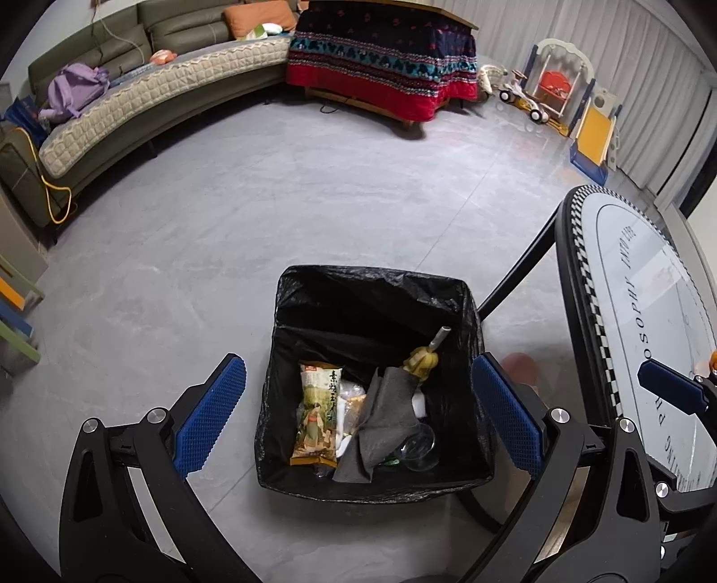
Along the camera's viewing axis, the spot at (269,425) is 31 centimeters out.
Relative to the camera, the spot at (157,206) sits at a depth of 78 centimeters.
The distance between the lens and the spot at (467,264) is 78 centimeters.
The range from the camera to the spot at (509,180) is 112 centimeters.
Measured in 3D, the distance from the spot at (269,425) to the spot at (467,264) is 68 centimeters.
